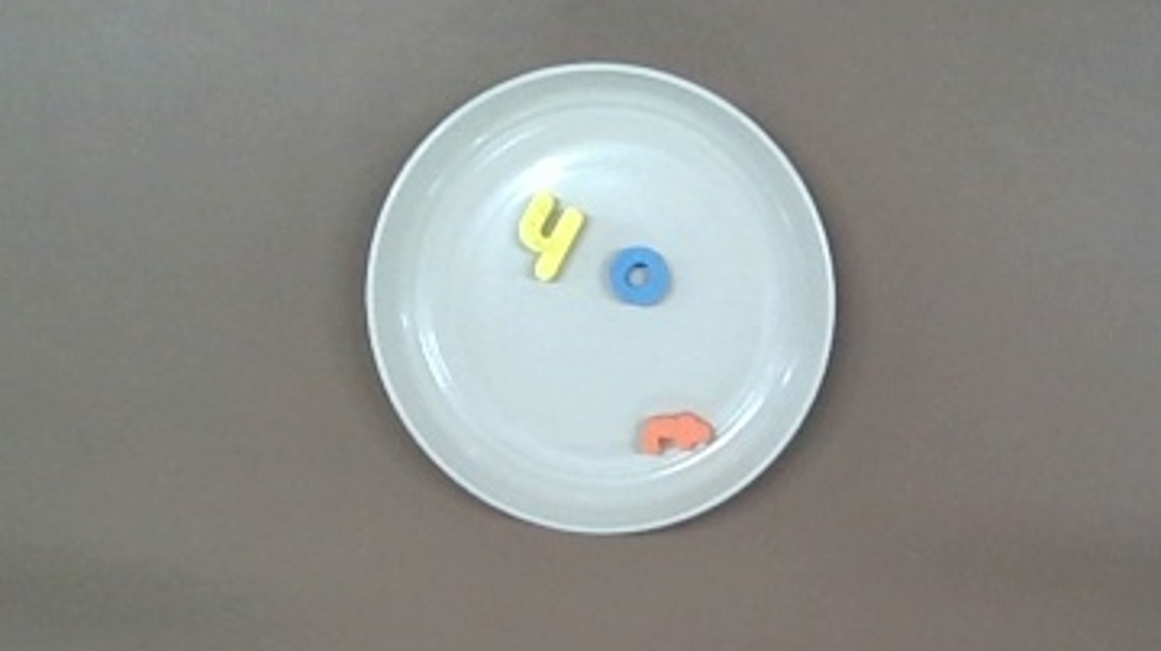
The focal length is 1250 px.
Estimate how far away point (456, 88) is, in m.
0.534
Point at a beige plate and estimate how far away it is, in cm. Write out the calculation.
Location: (514, 398)
Edge pixels: (366, 299), (836, 299)
Size in pixels = 836 - 366 = 470 px
True size: about 20.0 cm
Distance from the camera = focal length * true size / size in pixels = 1250 * 20.0 / 470 = 53.2 cm
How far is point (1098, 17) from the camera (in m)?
0.527
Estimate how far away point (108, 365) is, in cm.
56.0
